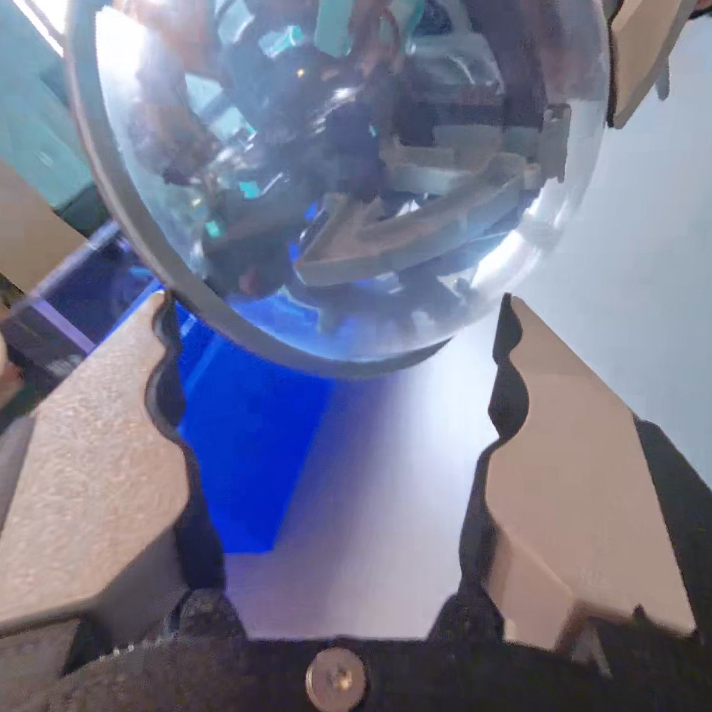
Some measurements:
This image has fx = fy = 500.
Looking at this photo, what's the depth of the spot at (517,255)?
135mm, roughly.
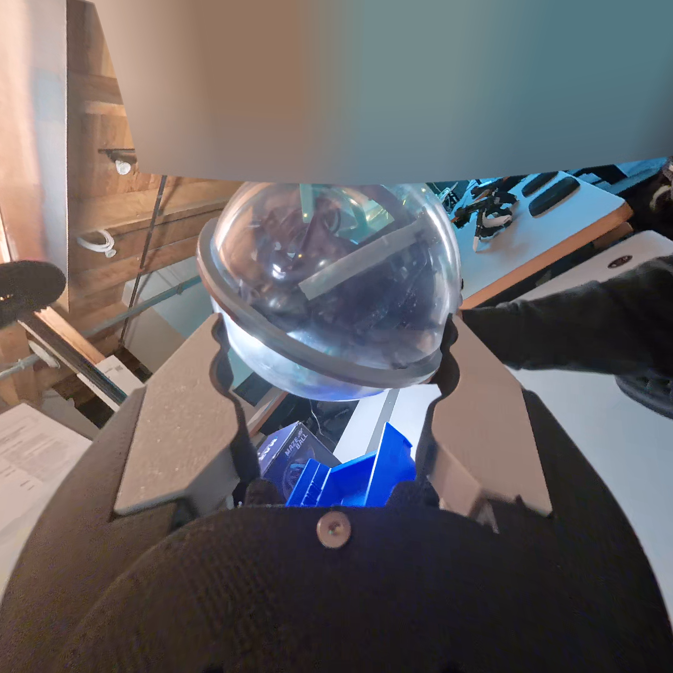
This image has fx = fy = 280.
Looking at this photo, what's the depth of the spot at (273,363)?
125mm, roughly.
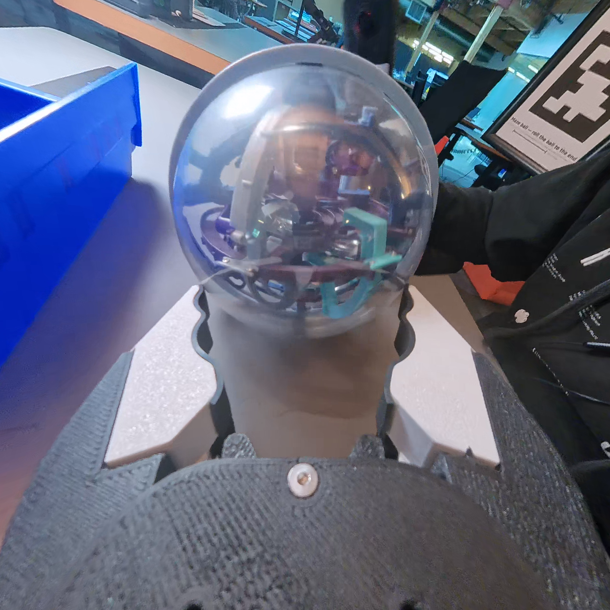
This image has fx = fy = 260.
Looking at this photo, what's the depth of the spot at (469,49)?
4995mm, roughly.
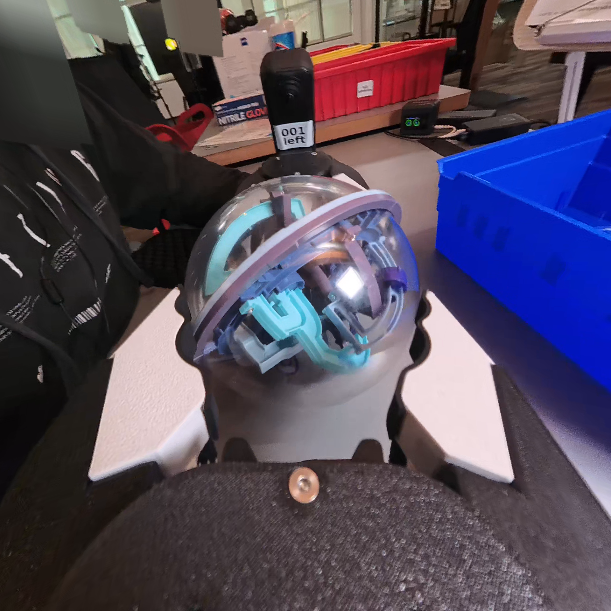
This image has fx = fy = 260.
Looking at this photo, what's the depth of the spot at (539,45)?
338mm, roughly.
